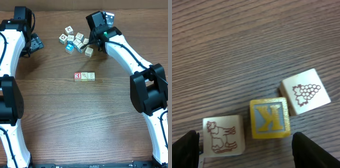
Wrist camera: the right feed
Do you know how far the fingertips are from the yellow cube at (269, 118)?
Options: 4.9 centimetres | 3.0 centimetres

3.0 centimetres

